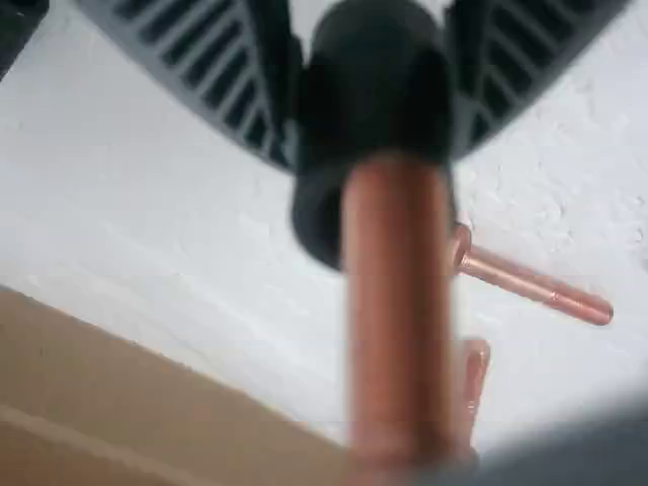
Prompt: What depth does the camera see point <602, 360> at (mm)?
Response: About 238 mm.

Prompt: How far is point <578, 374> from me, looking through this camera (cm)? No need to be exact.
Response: About 24 cm.

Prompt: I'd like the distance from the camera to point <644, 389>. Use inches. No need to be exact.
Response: About 9 in.

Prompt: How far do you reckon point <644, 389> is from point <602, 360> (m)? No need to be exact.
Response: About 0.03 m.

